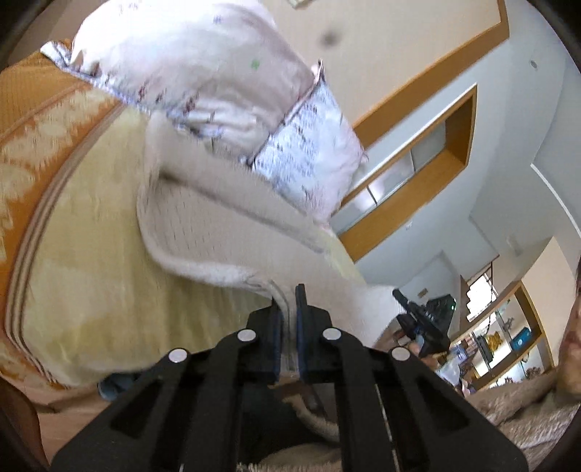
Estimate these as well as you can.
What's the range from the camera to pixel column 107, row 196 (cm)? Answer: 15.2cm
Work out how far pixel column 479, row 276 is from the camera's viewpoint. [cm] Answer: 376.6cm
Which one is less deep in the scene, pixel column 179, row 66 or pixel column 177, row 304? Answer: pixel column 177, row 304
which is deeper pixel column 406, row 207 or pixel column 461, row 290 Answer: pixel column 461, row 290
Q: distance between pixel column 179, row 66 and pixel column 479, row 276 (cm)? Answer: 596.4cm
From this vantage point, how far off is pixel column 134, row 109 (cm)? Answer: 28.4cm
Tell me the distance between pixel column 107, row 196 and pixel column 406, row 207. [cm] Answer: 214.5cm
